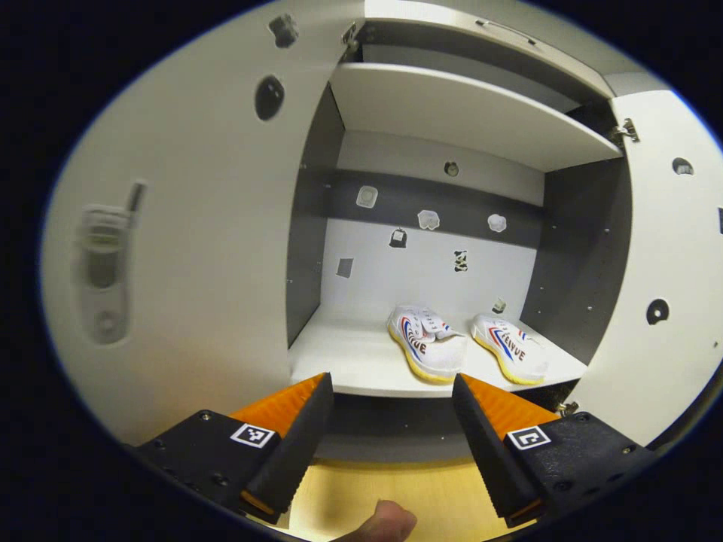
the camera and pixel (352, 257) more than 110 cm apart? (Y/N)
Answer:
N
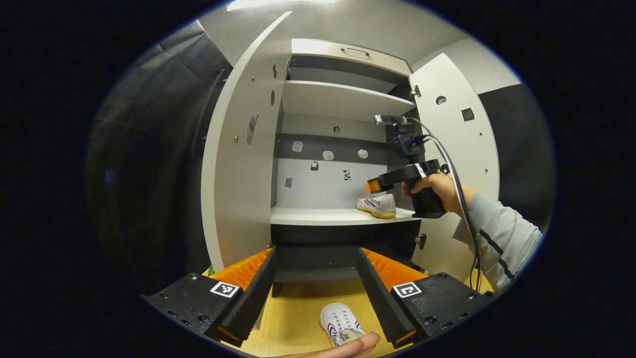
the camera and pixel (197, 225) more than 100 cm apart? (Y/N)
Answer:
N
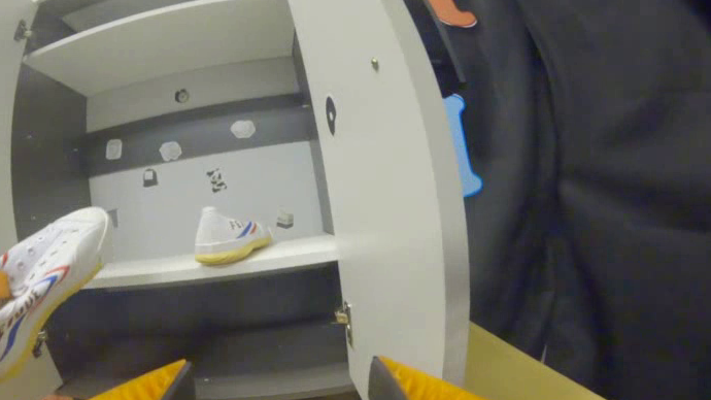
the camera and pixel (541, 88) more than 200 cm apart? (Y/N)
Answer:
N
